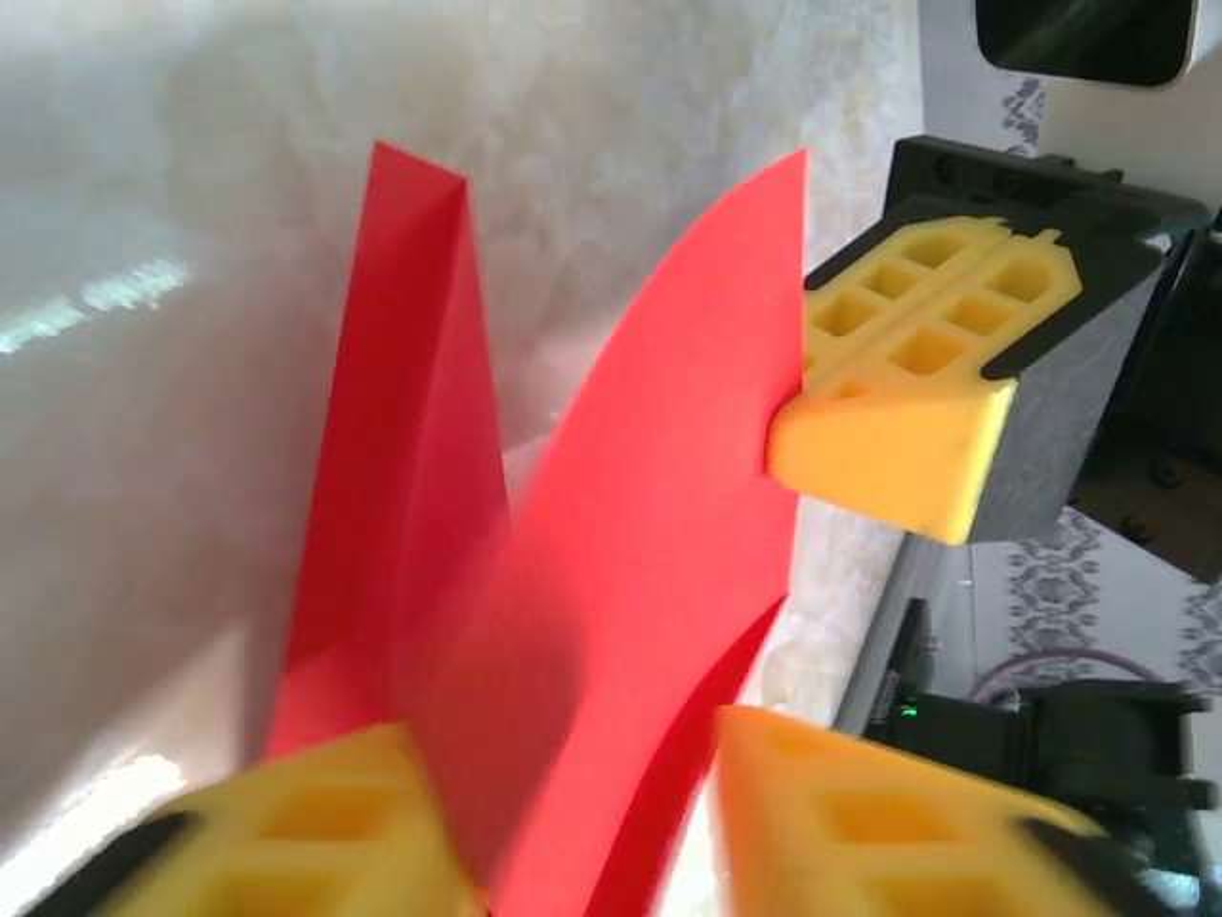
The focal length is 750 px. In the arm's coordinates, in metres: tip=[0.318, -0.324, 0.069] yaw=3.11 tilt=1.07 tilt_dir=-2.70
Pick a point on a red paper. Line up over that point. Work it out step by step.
Red paper: pixel (409, 491)
Where the gripper would land: (348, 672)
Error right in the image ≈ 0.001 m
Error up in the image ≈ 0.029 m
Image right, in the arm's axes = (cos(yaw), sin(yaw)) = (cos(3.11), sin(3.11)) = (-1.000, 0.032)
Image up, in the arm's axes = (-sin(yaw), cos(yaw)) = (-0.032, -1.000)
Move = error right × image right + error up × image up = 0.001 × (-1.000, 0.032) + 0.029 × (-0.032, -1.000) = (-0.002, -0.029) m
New position = tip + move = (0.318, -0.324) + (-0.002, -0.029) = (0.316, -0.353) m
Distance to move = √((-0.002)² + (-0.029)²) = 0.029 m
Lined up to begin with (within 0.02 m)? 0.029 ≥ 0.02, so no
